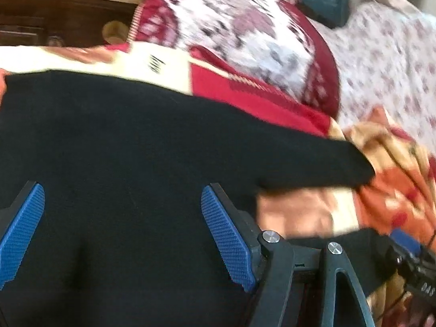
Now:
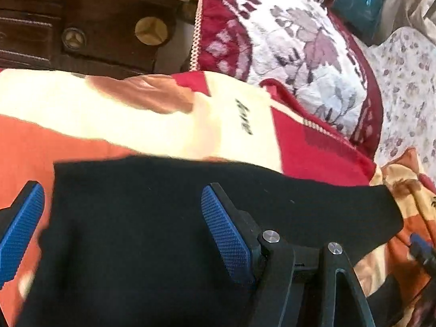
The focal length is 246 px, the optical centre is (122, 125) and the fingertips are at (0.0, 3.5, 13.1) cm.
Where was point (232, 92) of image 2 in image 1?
[150, 51]
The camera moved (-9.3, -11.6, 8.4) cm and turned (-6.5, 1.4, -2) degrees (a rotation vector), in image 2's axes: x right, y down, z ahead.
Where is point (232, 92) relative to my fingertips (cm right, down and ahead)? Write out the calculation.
Same point in image 1: (150, 51)
Lens distortion: too large to triangulate
Depth by eye ≈ 27.2 cm
Right of the camera ≈ 13.2 cm
Down from the camera ≈ -3.9 cm
Offset = (right, down, depth) − fingertips = (13.2, -3.9, 27.2) − (0.0, 3.5, 13.1) = (13.2, -7.4, 14.1) cm
Would closing now pinch that exact spot? no
